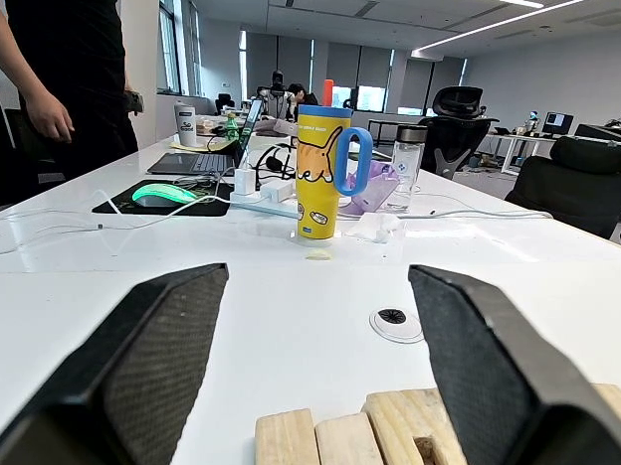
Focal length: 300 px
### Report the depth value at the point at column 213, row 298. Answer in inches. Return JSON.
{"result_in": 3.4}

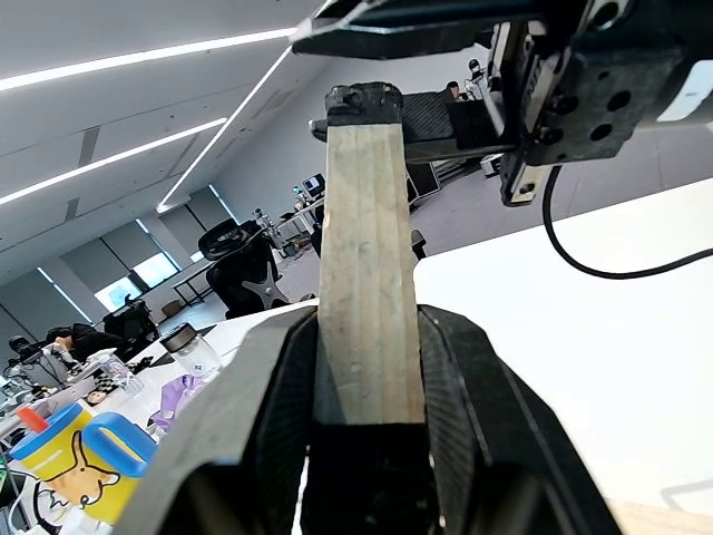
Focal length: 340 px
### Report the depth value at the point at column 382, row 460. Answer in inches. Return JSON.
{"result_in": 3.0}

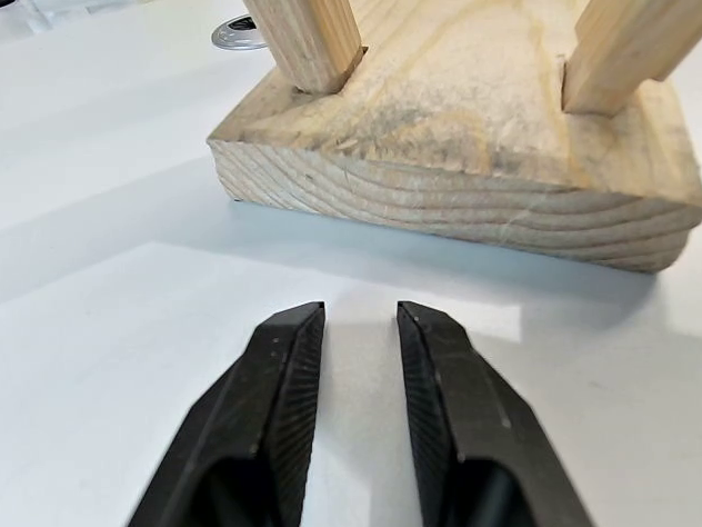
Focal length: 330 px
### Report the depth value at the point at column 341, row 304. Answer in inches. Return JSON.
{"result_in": 4.3}

